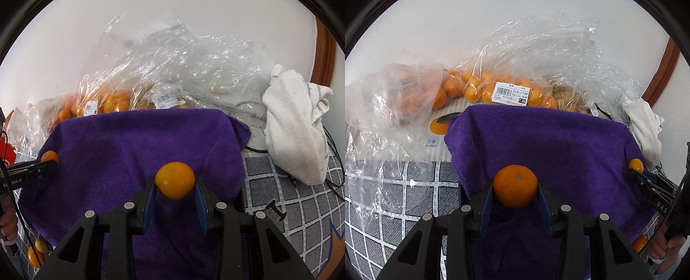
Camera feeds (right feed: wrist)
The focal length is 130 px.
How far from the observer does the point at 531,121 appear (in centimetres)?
17.2

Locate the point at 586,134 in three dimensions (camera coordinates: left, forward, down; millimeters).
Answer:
(-126, 207, -26)

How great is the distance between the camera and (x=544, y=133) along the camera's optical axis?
184 millimetres

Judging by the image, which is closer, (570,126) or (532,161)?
(532,161)

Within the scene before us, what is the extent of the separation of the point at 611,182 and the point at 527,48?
0.916 ft

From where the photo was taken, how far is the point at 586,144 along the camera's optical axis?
0.657ft

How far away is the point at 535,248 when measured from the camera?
0.103 metres

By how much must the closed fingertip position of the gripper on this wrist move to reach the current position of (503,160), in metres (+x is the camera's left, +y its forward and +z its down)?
(0.013, 0.023, -0.022)

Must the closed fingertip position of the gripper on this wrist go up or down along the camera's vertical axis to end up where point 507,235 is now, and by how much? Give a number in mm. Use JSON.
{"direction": "down", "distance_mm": 44}

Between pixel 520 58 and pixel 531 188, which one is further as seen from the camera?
pixel 520 58

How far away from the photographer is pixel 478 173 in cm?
12.0

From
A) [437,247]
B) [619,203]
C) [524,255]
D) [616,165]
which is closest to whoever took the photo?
[437,247]

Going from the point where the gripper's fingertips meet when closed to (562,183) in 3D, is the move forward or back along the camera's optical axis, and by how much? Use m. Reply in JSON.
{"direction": "forward", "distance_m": 0.021}

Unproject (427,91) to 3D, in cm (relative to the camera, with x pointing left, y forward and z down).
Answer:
(11.9, 13.7, -7.9)

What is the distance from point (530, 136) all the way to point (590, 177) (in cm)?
10.4

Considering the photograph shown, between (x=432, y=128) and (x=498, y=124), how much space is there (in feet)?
0.325

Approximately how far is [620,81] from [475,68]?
34.8cm

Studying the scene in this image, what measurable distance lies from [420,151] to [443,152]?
0.030 meters

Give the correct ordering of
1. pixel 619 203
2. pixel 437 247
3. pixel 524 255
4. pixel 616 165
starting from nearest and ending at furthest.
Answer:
pixel 437 247, pixel 524 255, pixel 619 203, pixel 616 165

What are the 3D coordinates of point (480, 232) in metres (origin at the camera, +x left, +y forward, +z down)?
(0.020, 0.063, 0.047)

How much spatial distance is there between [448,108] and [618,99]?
0.437 m

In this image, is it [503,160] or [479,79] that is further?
[479,79]

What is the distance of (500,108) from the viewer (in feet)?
0.506

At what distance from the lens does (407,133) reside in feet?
0.393

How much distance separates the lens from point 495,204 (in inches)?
4.54

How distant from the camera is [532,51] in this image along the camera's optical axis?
0.202 metres

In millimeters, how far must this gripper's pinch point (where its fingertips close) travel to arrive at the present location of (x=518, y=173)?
25
